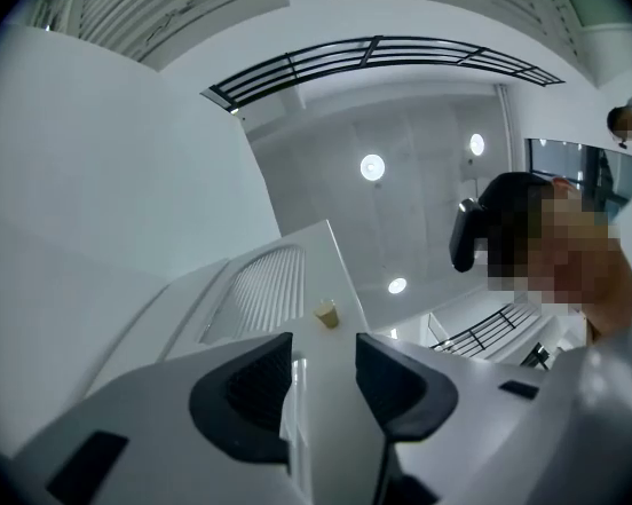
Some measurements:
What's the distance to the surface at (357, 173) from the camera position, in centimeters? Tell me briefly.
Estimated at 421 cm.
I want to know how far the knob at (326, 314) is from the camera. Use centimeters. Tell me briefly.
Somewhere near 14 cm.
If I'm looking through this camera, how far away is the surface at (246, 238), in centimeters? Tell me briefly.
114 cm or so.
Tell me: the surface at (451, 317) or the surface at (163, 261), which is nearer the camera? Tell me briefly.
The surface at (163, 261), it seems.
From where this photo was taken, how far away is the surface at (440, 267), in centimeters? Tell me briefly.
Roughly 532 cm from the viewpoint.
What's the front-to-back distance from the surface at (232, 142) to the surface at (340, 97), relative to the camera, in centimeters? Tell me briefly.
Looks like 112 cm.
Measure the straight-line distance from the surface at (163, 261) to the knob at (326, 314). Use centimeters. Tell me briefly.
Roughly 61 cm.
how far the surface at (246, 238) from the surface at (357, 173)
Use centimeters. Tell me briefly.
It comes to 397 cm.
